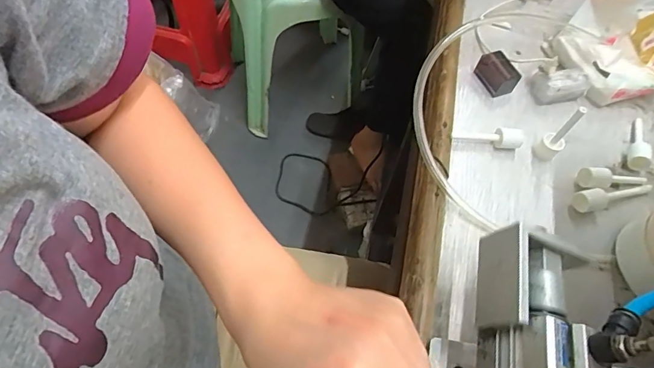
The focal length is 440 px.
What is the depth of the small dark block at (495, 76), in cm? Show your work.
Opposite edges: (483, 54), (511, 92)
Physical size: about 4.7 cm
Size in pixels = sqrt((511 - 483)^2 + (92 - 54)^2) = 47 px
Depth = focal length * physical size / size in pixels = 440 * 4.7 / 47 = 44.0 cm
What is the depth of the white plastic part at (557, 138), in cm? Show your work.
Opposite edges: (534, 155), (587, 109)
Physical size: about 6.0 cm
Size in pixels = sqrt((587 - 534)^2 + (155 - 109)^2) = 70 px
Depth = focal length * physical size / size in pixels = 440 * 6.0 / 70 = 37.7 cm
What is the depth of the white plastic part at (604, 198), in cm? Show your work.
Opposite edges: (571, 202), (651, 189)
Physical size: about 7.0 cm
Size in pixels = sqrt((651 - 571)^2 + (202 - 189)^2) = 81 px
Depth = focal length * physical size / size in pixels = 440 * 7.0 / 81 = 38.0 cm
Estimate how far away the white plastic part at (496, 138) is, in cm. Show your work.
Opposite edges: (451, 137), (525, 137)
Physical size: about 6.7 cm
Size in pixels = 525 - 451 = 74 px
Depth = focal length * physical size / size in pixels = 440 * 6.7 / 74 = 39.8 cm
